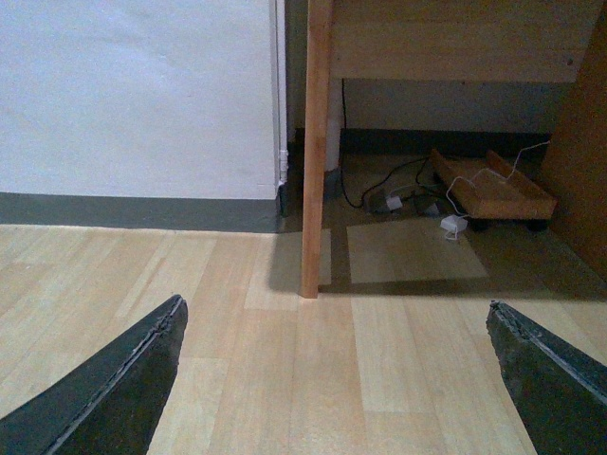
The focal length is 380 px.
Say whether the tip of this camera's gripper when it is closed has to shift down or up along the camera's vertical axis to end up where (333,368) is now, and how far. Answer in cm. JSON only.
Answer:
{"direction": "down", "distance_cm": 24.4}

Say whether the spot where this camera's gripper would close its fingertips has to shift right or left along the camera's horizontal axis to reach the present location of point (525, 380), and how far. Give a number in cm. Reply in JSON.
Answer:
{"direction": "right", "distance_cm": 4.2}

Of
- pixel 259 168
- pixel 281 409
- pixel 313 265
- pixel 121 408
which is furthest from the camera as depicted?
pixel 259 168

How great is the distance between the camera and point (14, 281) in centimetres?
91.0

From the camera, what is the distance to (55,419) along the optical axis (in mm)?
60

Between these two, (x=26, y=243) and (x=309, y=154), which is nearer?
(x=309, y=154)

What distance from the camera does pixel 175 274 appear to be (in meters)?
0.95

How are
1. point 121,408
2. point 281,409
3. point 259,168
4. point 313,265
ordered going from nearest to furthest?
1. point 121,408
2. point 281,409
3. point 313,265
4. point 259,168

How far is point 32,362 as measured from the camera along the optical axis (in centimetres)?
73.3

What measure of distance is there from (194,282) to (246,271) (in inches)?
5.32

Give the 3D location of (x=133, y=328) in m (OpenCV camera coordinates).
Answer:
(-0.038, 0.021, 0.083)

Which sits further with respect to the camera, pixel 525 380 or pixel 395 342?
pixel 395 342

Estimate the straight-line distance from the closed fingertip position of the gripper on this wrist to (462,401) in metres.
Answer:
0.69

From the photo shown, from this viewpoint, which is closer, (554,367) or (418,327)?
(554,367)

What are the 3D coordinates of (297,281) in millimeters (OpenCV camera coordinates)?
(-14, 124, 979)

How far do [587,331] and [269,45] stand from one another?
99.1 cm

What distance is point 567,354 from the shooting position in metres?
0.08

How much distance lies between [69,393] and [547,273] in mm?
1219

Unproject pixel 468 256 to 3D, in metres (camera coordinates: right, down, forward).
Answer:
(0.484, 0.069, 1.105)

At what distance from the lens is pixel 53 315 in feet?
2.73

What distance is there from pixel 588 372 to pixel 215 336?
79.5 centimetres

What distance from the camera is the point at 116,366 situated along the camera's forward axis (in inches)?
2.83

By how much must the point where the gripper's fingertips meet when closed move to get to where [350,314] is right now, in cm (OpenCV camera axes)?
(10.1, 16.6, 77.3)

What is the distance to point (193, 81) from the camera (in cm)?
94.3

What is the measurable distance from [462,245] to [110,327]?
0.98 meters

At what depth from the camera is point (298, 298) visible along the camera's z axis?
921 mm

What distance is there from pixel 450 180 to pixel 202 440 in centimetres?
126.4
